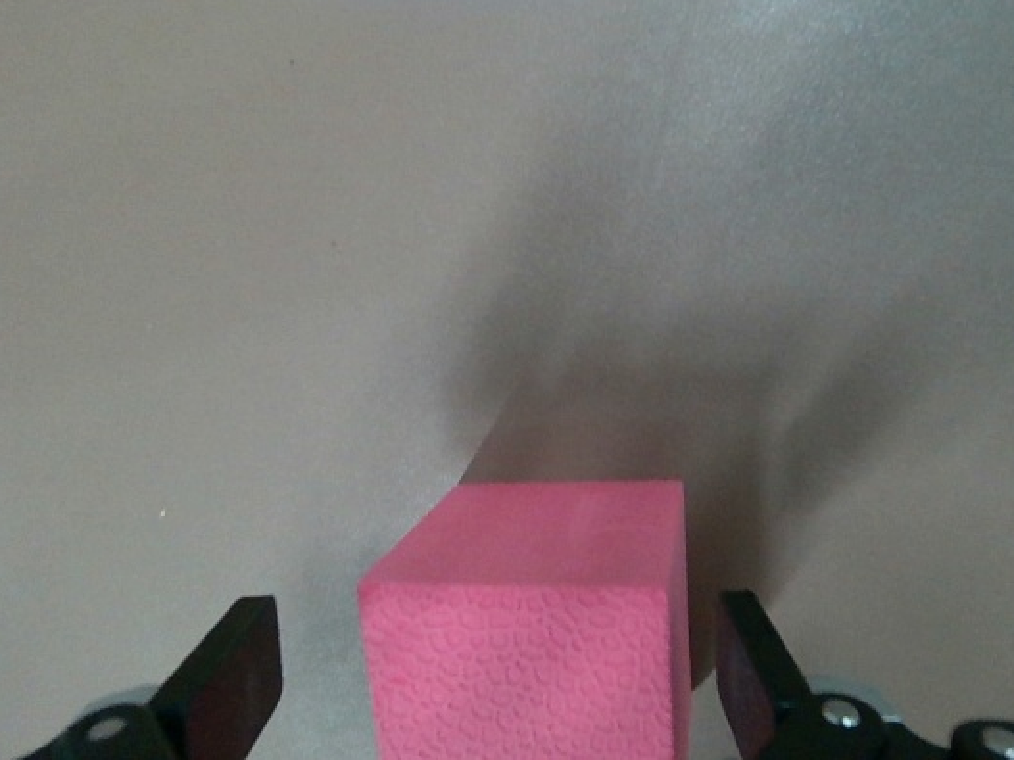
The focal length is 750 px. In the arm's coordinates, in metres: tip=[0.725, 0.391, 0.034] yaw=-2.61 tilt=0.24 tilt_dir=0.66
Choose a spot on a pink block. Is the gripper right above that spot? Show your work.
Pink block: pixel (525, 620)
Spot straight below the gripper: (498, 605)
Offset right in the picture ≈ 0.011 m
Offset up in the picture ≈ 0.009 m, after correcting for the viewing angle (in raw pixels, the point is below the landing spot)
Picture right, in the arm's axes = (cos(yaw), sin(yaw)) = (cos(-2.61), sin(-2.61)) = (-0.862, -0.507)
Picture up, in the arm's axes = (-sin(yaw), cos(yaw)) = (0.507, -0.862)
Move = offset right · picture right + offset up · picture up = 0.011 · (-0.862, -0.507) + 0.009 · (0.507, -0.862) = (-0.005, -0.013) m
Goal = tip + move = (0.725, 0.391) + (-0.005, -0.013) = (0.720, 0.378) m
Distance to move = √((-0.005)² + (-0.013)²) = 0.014 m
Lined up (within 0.02 m)? 0.014 < 0.02, so yes
